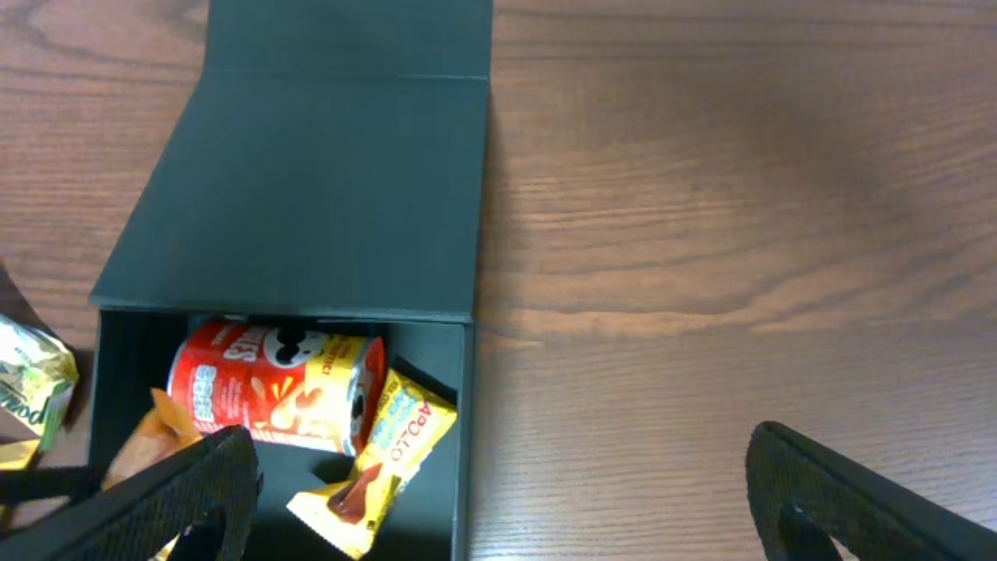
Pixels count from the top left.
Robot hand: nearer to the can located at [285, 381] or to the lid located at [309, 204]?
the can

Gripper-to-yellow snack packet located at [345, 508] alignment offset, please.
left 3.6 inches; down 7.1 inches

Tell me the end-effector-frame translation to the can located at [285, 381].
left 4.4 inches; down 3.6 inches; forward 5.9 inches

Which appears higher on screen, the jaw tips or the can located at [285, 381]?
the can located at [285, 381]

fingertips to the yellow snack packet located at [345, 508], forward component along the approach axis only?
~5.7 inches

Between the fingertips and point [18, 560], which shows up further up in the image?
the fingertips

